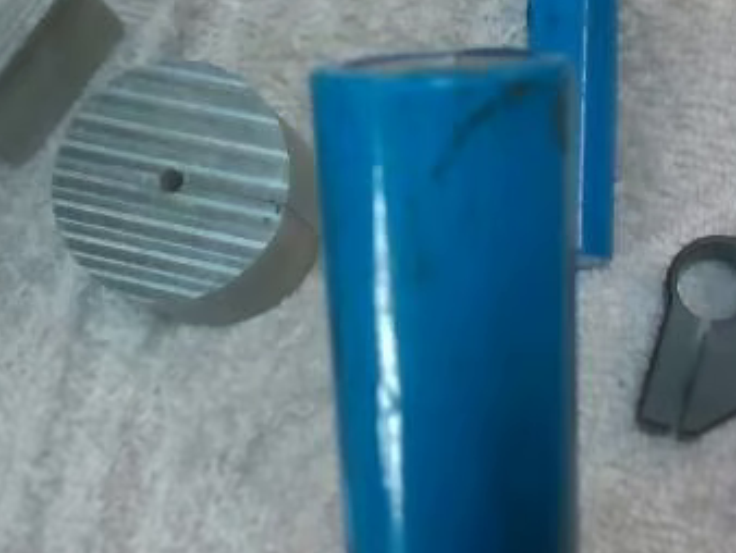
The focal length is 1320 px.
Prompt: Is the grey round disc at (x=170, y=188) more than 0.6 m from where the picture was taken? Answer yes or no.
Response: no

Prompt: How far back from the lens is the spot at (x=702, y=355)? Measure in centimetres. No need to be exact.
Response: Around 25 cm.

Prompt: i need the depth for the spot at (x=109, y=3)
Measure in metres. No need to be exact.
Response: 0.31 m, roughly.

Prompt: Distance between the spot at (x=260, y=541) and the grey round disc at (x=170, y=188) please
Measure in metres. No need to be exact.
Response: 0.08 m

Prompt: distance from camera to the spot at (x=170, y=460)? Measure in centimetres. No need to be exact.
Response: That's 28 cm.

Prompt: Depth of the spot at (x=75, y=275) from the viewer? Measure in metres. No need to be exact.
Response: I'd say 0.30 m.

